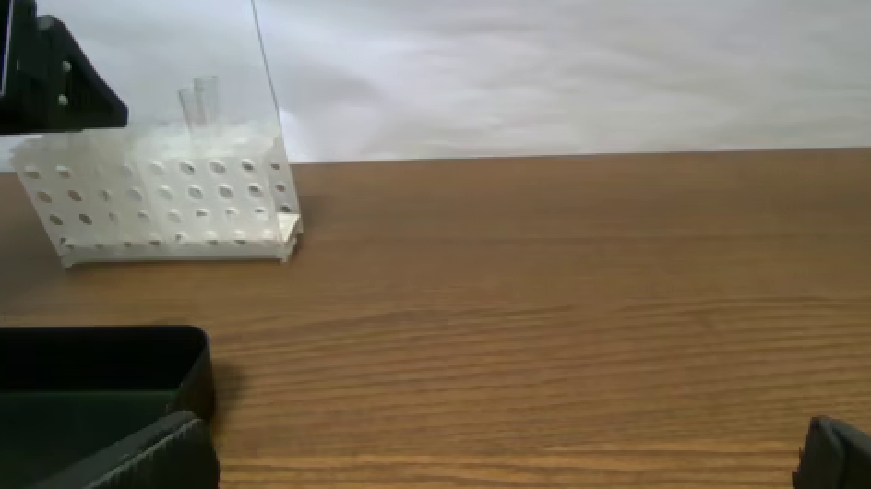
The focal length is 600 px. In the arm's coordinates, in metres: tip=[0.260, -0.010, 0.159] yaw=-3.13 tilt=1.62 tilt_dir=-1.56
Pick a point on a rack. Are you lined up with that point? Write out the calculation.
Rack: at (155, 203)
Where the gripper would land if lowered straight down: below the image
Error right in the image: about -0.280 m
Error up in the image: about 0.312 m
Image right, in the arm's axes = (cos(yaw), sin(yaw)) = (cos(-3.13), sin(-3.13)) = (-1.000, -0.012)
Image up, in the arm's axes = (-sin(yaw), cos(yaw)) = (0.012, -1.000)
Move = error right * image right + error up * image up = -0.280 * (-1.000, -0.012) + 0.312 * (0.012, -1.000) = (0.284, -0.309) m
New position = tip + move = (0.260, -0.010) + (0.284, -0.309) = (0.544, -0.319) m
Distance to move = sqrt(0.284^2 + (-0.309)^2) = 0.420 m
Lined up (within 0.02 m)? 0.420 >= 0.02, so no
